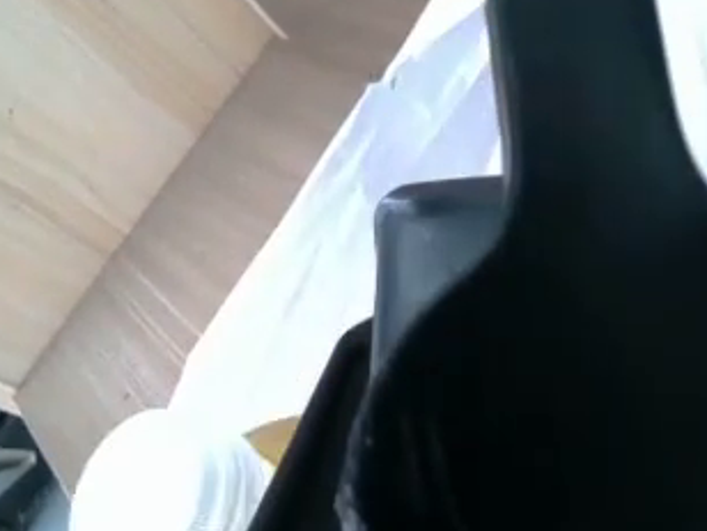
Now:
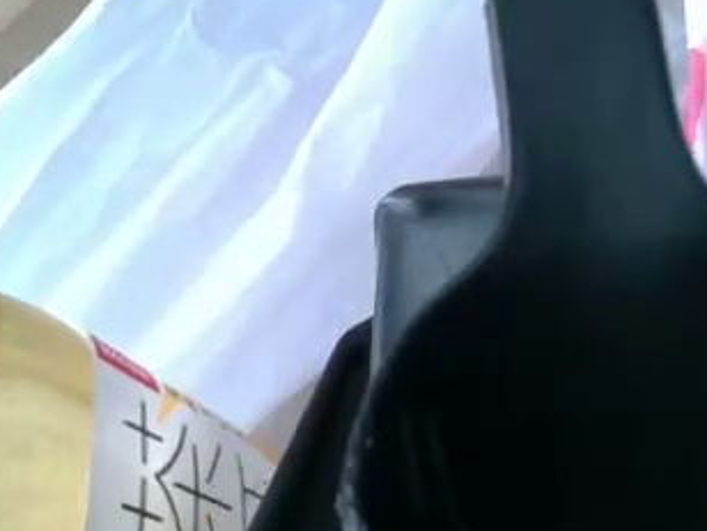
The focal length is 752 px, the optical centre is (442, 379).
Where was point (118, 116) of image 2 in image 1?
[322, 265]
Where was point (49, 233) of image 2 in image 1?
[287, 356]
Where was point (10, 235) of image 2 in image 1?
[263, 363]
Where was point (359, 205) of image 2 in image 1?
hidden
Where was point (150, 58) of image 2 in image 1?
[339, 221]
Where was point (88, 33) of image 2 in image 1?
[297, 213]
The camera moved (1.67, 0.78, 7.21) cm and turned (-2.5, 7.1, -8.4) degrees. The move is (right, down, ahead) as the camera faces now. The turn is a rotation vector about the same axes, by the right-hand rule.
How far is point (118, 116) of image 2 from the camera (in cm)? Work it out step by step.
Match in image 1: (322, 265)
Lens distortion: small
Corrected for the turn = (322, 265) rotated by (2.5, -7.1, 8.4) degrees = (244, 204)
Shift in x = 244 - 118 = 126 px
Pixels from centre = 244 - 442 = -198 px
Depth = (focal length · move right - pixels from centre · move ahead) / shift = (752 · 1.67 - (-198) · 7.21) / 126 = (1255.84 - (-1427.58)) / 126 = 2683.42 / 126 = 21.3 cm
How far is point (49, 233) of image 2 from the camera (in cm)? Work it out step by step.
Match in image 1: (287, 356)
Lens distortion: small
Corrected for the turn = (287, 356) rotated by (2.5, -7.1, 8.4) degrees = (194, 292)
Shift in x = 194 - 49 = 145 px
Pixels from centre = 194 - 442 = -248 px
Depth = (focal length · move right - pixels from centre · move ahead) / shift = (752 · 1.67 - (-248) · 7.21) / 145 = (1255.84 - (-1788.08)) / 145 = 3043.92 / 145 = 21.0 cm
